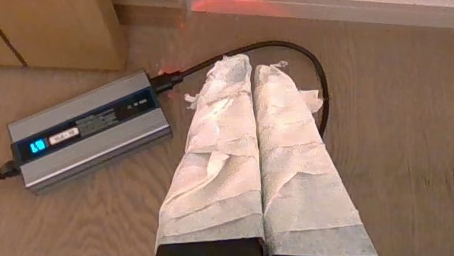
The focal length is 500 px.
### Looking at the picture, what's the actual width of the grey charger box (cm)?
10.5 centimeters

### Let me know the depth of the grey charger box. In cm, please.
70.8 centimeters

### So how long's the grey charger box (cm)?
21.4 centimeters

